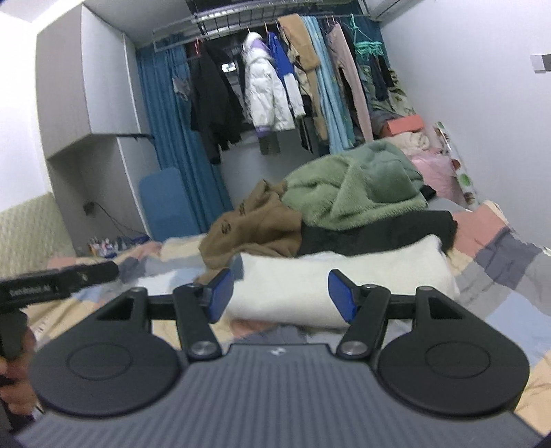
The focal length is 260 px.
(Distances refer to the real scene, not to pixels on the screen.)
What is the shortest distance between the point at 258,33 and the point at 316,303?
189.8 cm

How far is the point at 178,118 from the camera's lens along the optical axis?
2.386 meters

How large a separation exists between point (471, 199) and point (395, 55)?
4.913 ft

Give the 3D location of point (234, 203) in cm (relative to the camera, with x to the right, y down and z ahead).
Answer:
(-52.0, -13.3, 284.3)

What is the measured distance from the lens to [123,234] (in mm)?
1780

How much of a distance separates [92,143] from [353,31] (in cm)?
218.0

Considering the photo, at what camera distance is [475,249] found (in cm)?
46.6

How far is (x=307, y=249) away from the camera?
2.454ft

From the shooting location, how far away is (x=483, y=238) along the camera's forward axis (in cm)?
46.8

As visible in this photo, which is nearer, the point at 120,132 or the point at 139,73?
the point at 120,132

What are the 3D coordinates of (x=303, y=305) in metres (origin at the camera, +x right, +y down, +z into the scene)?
(0.041, 0.159, 0.433)

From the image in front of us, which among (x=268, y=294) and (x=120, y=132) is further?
(x=120, y=132)

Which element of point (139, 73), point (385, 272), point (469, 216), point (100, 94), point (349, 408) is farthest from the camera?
point (139, 73)

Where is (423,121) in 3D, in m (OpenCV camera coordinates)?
(1.251, -0.821, 1.888)

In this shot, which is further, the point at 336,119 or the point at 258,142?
the point at 258,142

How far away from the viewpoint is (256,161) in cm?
266.2

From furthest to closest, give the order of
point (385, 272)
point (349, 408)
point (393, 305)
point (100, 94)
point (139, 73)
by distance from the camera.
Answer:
point (139, 73) > point (100, 94) > point (385, 272) > point (393, 305) > point (349, 408)

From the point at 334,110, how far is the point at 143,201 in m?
1.576

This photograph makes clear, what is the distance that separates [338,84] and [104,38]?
1978 millimetres

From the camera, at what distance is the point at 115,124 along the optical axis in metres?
1.572

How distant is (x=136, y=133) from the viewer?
194.2cm

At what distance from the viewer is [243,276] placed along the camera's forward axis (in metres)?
0.528

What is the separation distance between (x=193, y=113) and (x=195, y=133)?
0.426 m
